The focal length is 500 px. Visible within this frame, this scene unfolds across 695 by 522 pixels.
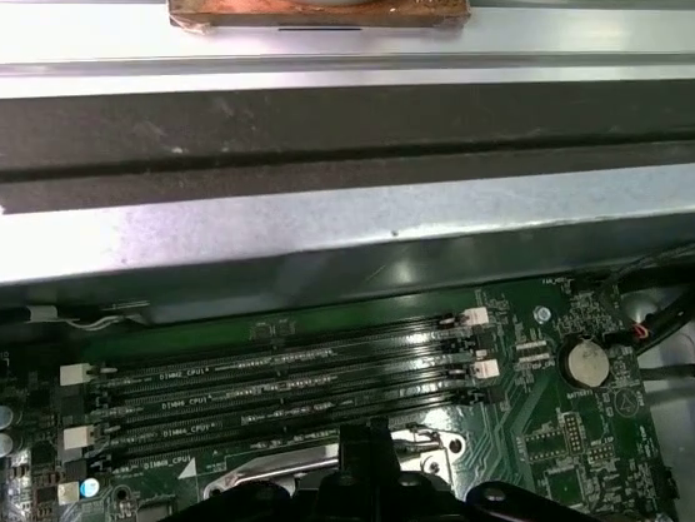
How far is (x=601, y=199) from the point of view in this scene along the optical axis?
62 millimetres

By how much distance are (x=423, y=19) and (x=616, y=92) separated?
22.5 centimetres

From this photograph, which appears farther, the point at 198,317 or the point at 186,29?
the point at 186,29

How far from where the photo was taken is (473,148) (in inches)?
2.30

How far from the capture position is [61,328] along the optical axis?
165mm

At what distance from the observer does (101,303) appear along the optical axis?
0.150 meters

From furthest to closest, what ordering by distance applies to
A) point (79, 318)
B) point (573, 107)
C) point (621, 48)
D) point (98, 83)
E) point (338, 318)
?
point (621, 48) → point (98, 83) → point (338, 318) → point (79, 318) → point (573, 107)

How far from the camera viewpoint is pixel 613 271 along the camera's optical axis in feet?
0.745

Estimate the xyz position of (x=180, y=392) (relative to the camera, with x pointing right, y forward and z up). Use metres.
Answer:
(-0.062, 0.183, -0.049)

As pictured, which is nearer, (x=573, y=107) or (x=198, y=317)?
(x=573, y=107)

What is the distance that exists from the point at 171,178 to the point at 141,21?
8.92 inches

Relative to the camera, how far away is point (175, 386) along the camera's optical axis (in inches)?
7.21

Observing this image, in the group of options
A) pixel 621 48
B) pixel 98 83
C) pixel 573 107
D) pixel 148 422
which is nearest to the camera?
pixel 573 107

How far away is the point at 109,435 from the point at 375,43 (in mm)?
219

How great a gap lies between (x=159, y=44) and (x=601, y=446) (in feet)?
0.894

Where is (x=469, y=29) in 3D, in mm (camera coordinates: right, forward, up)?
(68, 273, 129)

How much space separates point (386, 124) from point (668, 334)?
248mm

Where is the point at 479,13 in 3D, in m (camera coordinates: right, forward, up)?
(0.075, 0.277, 0.140)

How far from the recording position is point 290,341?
0.195 meters

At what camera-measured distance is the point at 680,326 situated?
246 mm

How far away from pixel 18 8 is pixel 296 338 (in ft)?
0.656

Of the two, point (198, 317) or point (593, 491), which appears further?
point (593, 491)

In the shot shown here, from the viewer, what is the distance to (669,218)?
67mm
